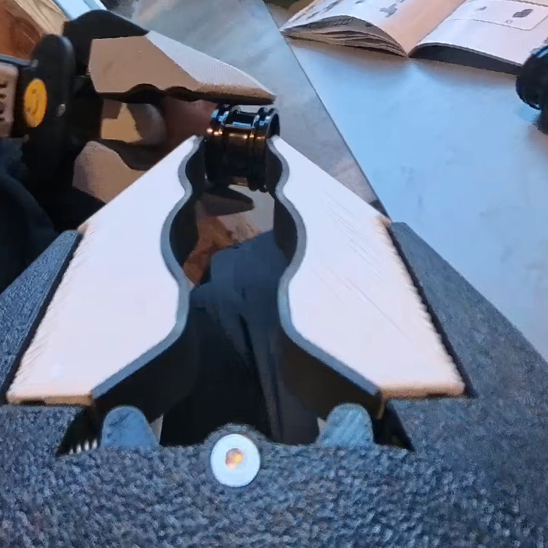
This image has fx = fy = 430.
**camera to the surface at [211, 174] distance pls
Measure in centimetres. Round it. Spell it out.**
fourteen centimetres

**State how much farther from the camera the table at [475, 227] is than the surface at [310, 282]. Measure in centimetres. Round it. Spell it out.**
ten centimetres

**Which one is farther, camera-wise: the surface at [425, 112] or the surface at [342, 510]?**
the surface at [425, 112]

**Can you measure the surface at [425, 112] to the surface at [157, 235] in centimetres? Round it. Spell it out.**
nineteen centimetres

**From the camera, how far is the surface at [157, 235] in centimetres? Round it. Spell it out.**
nine centimetres

